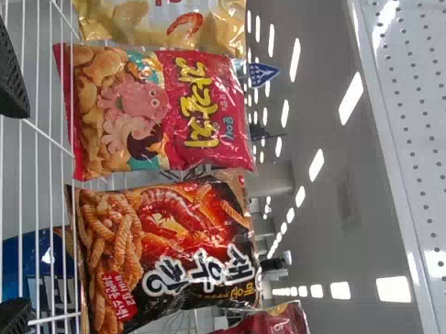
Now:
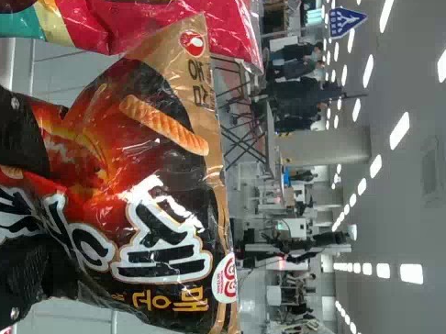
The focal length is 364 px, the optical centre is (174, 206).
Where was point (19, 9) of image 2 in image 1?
[150, 157]
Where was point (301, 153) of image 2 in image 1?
hidden
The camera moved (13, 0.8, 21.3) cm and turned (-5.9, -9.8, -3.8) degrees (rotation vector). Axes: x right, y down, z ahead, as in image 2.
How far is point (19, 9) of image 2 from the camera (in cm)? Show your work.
In image 1: (150, 157)
Lens distortion: small
Corrected for the turn = (150, 157) rotated by (5.9, 9.8, 3.8) degrees = (217, 118)
Shift in x = 217 − 19 = 198 px
Pixels from centre = 217 − 174 = 43 px
Depth = (focal length × move right − pixels from centre × move ahead) ÷ shift = (364 × 13 − 43 × 21.3) ÷ 198 = (4732 − 915.9) ÷ 198 = 3816.1 ÷ 198 = 19.3 cm
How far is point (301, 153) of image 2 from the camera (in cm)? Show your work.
In image 1: hidden, so can't triangulate
Depth ≈ 570.0 cm
